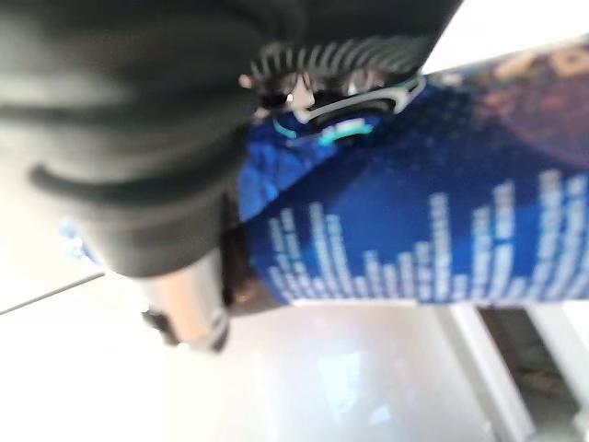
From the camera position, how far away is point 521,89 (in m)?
0.079

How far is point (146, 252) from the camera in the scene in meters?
0.069

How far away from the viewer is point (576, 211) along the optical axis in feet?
0.202

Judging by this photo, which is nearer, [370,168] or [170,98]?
[170,98]

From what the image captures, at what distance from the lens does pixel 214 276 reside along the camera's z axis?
84 millimetres

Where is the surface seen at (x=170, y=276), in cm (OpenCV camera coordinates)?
(-2.8, 1.1, 7.4)

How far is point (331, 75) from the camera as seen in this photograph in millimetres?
84

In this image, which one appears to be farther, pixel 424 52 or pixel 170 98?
pixel 424 52

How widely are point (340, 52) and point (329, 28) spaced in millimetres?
16

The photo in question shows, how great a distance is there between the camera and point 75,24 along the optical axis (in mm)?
39

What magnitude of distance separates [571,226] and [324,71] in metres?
0.070

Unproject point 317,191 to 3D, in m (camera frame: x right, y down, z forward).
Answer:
(0.011, -0.013, 0.085)

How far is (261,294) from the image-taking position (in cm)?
9.4

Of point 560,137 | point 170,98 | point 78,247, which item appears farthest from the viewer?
point 78,247

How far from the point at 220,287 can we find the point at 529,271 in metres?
0.084

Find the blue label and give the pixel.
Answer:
[414,230]

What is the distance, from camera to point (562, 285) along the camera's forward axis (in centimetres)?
7.1

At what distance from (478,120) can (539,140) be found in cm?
1.6
